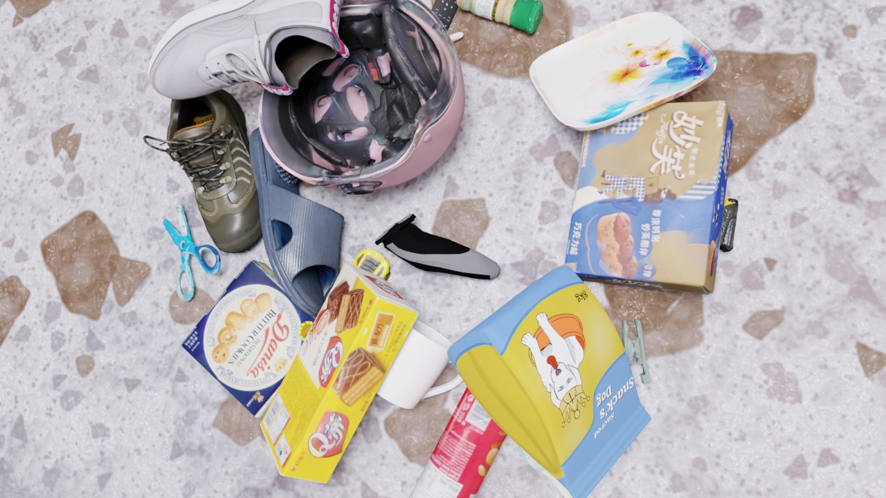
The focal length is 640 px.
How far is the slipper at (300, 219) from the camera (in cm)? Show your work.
Opposite edges: (257, 129), (314, 315)
Physical span across the line of sight ≈ 24.5 cm
Apparent span = √((314 - 257)² + (315 - 129)²) = 195 px
Depth = focal length · physical span / apparent span = 640 · 24.5 / 195 = 80.4 cm
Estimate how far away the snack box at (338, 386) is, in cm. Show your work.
Opposite edges: (385, 281), (280, 474)
Physical span across the line of sight ≈ 25.6 cm
Apparent span = √((385 - 280)² + (474 - 281)²) = 220 px
Depth = focal length · physical span / apparent span = 640 · 25.6 / 220 = 74.5 cm
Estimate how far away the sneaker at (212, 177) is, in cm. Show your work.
Opposite edges: (171, 101), (261, 235)
Physical span across the line of sight ≈ 20.5 cm
Apparent span = √((261 - 171)² + (235 - 101)²) = 161 px
Depth = focal length · physical span / apparent span = 640 · 20.5 / 161 = 81.5 cm
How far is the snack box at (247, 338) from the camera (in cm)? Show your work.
Opposite edges: (281, 287), (209, 373)
Physical span across the line of sight ≈ 14.5 cm
Apparent span = √((281 - 209)² + (373 - 287)²) = 112 px
Depth = focal length · physical span / apparent span = 640 · 14.5 / 112 = 82.9 cm
